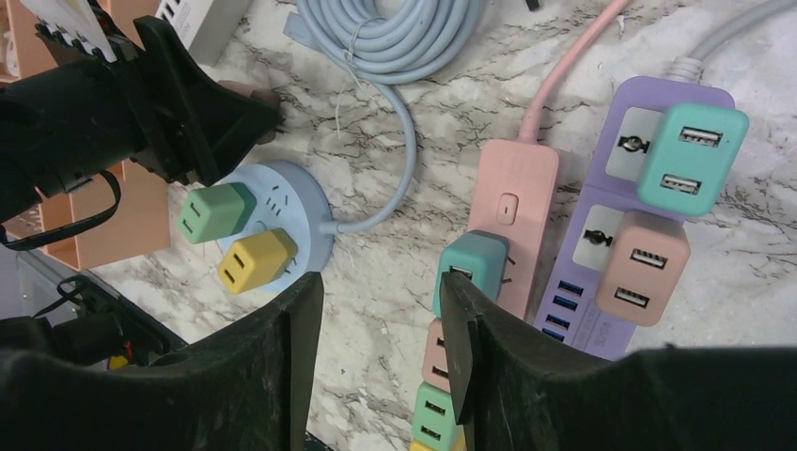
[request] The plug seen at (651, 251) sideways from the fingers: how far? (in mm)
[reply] 106 mm right
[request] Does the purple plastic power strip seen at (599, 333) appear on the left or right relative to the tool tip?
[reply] right
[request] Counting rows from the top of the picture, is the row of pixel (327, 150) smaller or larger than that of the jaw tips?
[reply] smaller
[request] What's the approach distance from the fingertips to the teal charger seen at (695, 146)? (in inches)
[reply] 1.3 in
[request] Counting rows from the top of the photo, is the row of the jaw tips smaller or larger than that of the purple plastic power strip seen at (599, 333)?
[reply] smaller
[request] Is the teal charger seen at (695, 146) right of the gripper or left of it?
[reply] right
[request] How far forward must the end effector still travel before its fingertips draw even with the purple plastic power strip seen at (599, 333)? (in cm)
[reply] 1.4 cm
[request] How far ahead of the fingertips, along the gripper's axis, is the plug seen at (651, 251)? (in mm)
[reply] 13 mm
